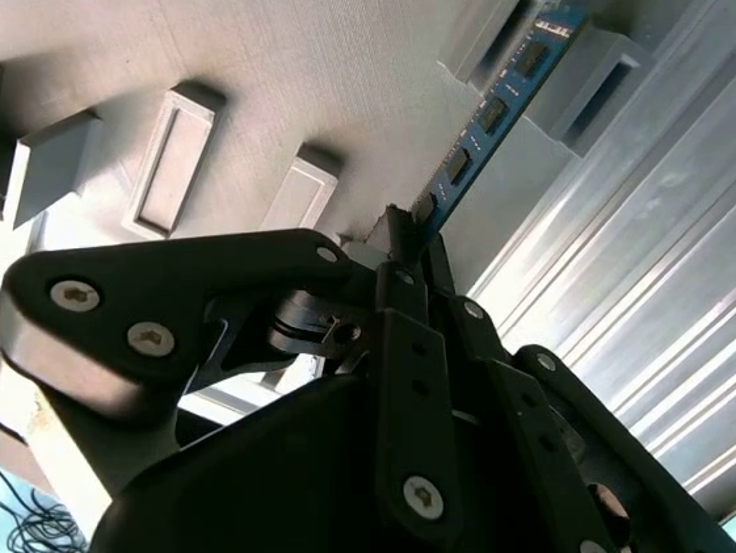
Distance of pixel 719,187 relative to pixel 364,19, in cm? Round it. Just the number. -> 15
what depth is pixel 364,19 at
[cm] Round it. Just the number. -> 17
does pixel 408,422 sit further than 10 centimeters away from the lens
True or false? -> false
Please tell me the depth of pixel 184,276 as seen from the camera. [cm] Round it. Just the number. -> 9
